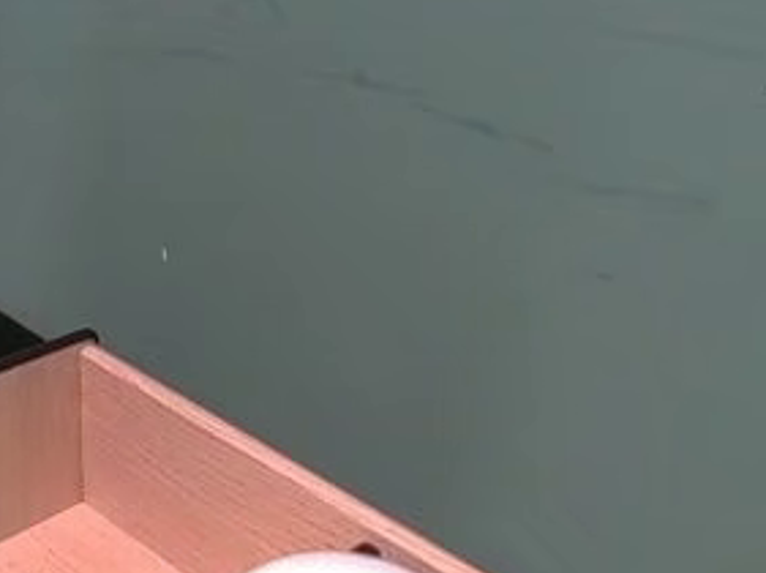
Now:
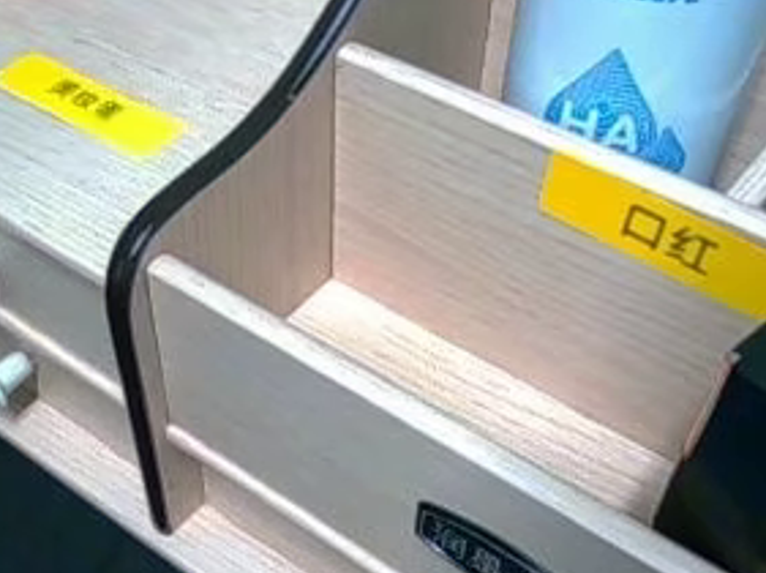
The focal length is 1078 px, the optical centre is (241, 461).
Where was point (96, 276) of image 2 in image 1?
out of view
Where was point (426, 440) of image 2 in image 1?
out of view
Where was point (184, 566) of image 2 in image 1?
out of view
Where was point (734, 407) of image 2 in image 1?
out of view
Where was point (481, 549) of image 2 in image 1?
out of view
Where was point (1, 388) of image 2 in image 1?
out of view
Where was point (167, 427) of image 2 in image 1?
out of view
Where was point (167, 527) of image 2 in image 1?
out of view
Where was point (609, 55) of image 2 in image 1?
out of view
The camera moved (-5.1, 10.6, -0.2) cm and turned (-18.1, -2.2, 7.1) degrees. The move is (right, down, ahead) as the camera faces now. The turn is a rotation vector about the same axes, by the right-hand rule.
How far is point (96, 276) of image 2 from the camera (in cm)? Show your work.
Same point in image 1: out of view, so can't triangulate
Depth ≈ 20.9 cm
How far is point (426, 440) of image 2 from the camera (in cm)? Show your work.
Same point in image 1: out of view, so can't triangulate
Depth ≈ 17.1 cm
